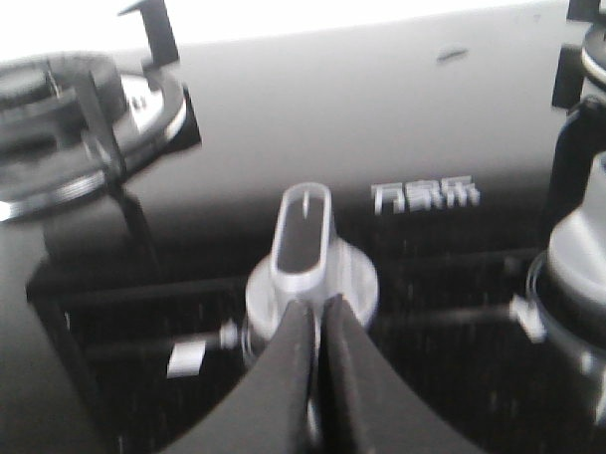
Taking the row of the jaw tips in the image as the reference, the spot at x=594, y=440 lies below it.
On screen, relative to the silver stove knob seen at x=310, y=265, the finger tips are lower.
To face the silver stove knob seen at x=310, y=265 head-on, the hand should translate 0.001 m left and 0.008 m up.
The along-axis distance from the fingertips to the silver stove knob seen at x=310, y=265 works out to 0.020 m.
